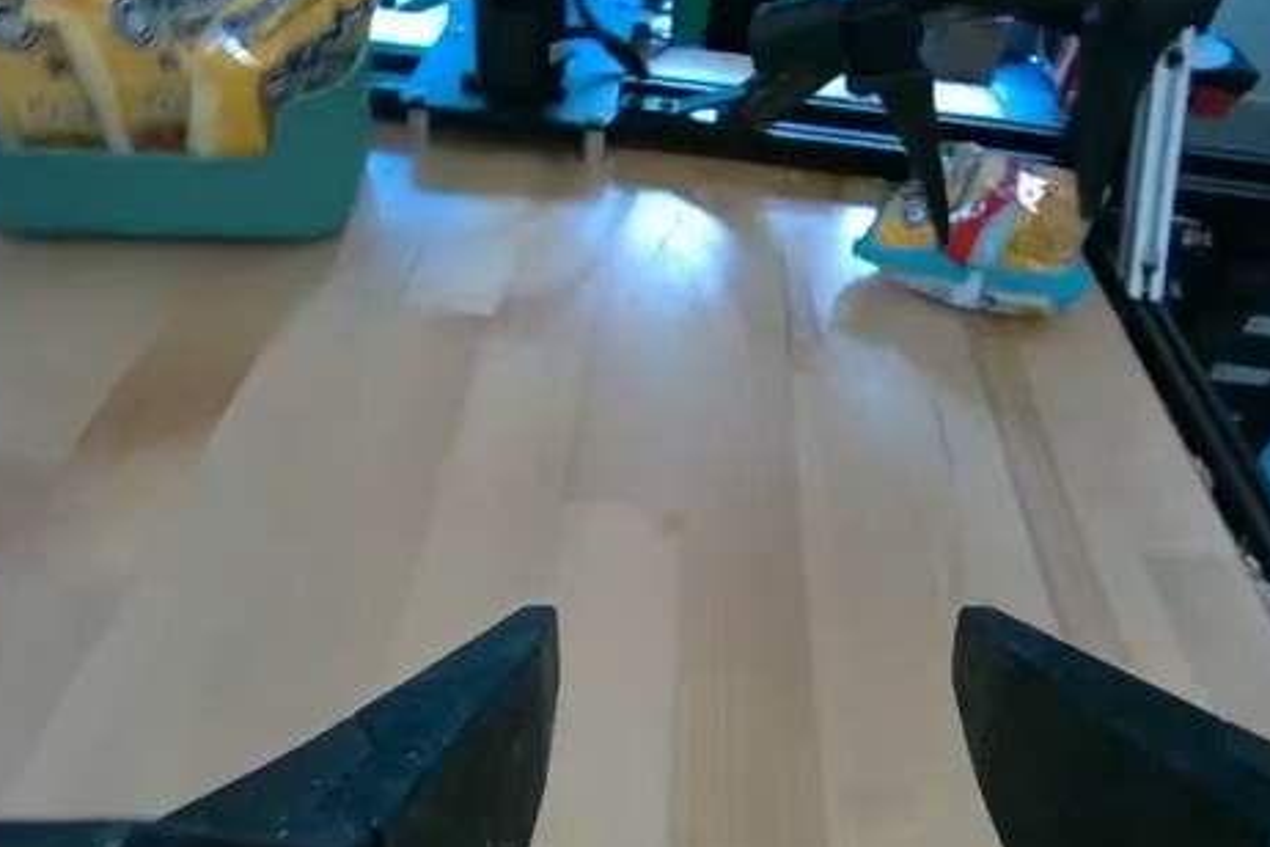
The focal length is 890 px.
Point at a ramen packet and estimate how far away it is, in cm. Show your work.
Pixel: (1007, 268)
Edge pixels: (961, 307), (1000, 155)
Size in pixels = sqrt((1000 - 961)^2 + (307 - 155)^2) = 157 px
Actual size ≈ 7.8 cm
Distance from the camera = focal length * actual size / size in pixels = 890 * 7.8 / 157 = 44.2 cm
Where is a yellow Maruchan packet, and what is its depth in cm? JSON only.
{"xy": [6, 53], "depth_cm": 37.3}
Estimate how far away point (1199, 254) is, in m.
0.59
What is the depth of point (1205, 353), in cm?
63.9
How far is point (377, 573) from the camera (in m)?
0.32
